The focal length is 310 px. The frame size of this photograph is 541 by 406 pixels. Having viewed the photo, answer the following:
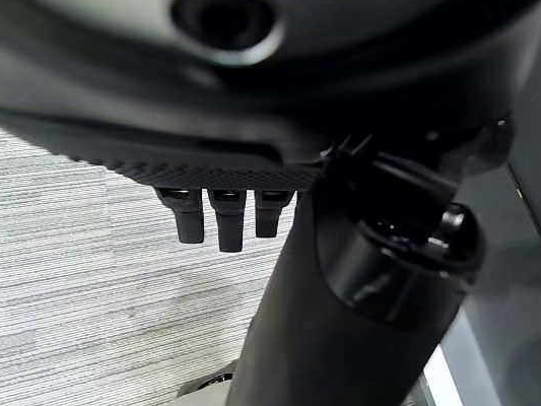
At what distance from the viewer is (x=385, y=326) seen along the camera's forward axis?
60 mm

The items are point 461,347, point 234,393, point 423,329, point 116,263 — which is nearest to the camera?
point 423,329

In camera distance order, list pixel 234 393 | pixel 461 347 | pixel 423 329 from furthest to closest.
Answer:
pixel 461 347 > pixel 234 393 > pixel 423 329

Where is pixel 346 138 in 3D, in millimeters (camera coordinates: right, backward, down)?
(15, -63, -13)

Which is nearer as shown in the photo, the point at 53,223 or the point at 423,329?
the point at 423,329

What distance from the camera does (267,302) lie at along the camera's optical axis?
86 mm

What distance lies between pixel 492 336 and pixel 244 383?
570 mm

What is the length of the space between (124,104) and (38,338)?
2.104 feet

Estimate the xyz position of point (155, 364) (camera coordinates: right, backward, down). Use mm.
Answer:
(-207, -534, 292)

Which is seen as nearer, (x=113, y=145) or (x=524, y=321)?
(x=113, y=145)

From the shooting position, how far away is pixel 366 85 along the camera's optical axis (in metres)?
0.05

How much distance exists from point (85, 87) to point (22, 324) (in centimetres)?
64.9

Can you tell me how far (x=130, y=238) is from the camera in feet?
1.95

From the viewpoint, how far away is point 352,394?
6.6 cm

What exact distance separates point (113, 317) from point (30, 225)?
229 mm

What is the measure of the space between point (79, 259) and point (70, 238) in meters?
0.04

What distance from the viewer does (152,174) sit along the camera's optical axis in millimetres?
79

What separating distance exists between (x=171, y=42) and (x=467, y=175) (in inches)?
2.59

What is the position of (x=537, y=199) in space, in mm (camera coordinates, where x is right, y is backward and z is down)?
(493, -573, -6)

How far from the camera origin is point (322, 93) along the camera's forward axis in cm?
5.5

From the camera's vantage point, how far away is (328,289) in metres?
0.07

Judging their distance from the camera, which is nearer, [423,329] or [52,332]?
[423,329]

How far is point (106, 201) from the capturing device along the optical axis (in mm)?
609
